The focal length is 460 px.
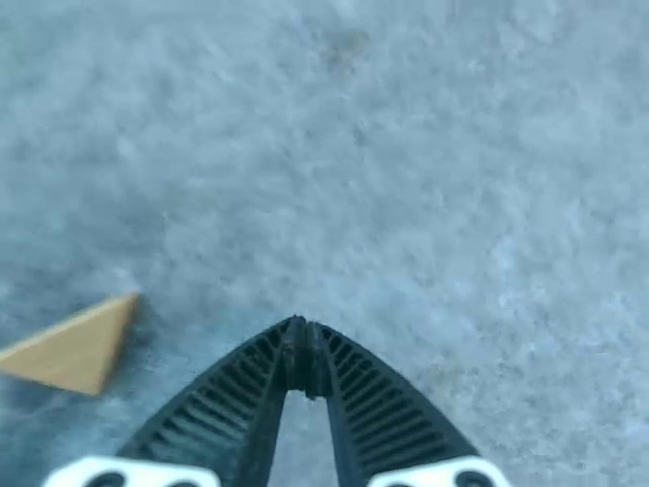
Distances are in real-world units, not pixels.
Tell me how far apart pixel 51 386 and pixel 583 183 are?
172 mm

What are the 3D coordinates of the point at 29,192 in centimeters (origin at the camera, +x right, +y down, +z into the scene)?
(-9.5, -1.6, 14.3)

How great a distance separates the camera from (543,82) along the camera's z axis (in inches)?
5.30

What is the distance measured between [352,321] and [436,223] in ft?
0.126

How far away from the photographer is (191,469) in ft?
0.245

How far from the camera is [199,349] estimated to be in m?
0.139

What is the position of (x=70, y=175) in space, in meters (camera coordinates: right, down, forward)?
(-0.082, -0.021, 0.142)

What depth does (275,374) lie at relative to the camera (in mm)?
102

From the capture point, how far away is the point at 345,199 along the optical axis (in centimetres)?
13.6

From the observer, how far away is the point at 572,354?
0.436ft

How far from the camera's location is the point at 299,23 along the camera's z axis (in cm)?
13.8

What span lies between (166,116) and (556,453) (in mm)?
152

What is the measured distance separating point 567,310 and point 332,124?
0.288 feet

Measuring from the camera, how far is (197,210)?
0.455 ft

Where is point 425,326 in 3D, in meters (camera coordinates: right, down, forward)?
(0.026, 0.024, 0.135)

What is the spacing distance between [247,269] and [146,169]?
0.044 metres

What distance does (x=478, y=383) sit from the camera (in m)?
0.134

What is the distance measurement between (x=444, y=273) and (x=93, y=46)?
129 mm
